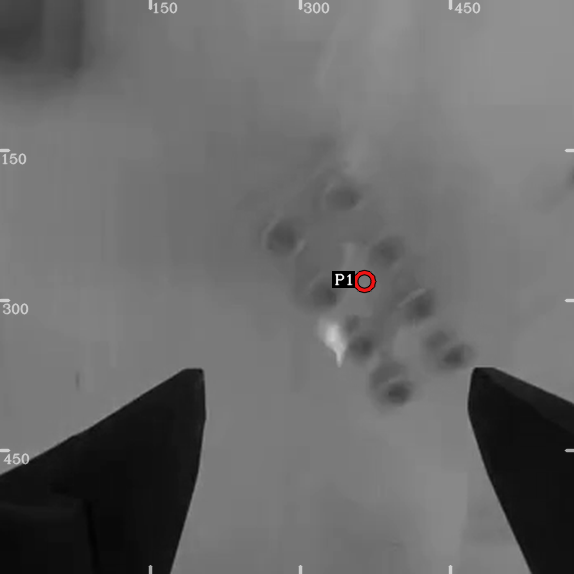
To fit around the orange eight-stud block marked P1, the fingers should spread 1.2 inches.
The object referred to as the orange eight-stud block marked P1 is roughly 2.4 inches long.
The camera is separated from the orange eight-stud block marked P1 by 4.7 inches.
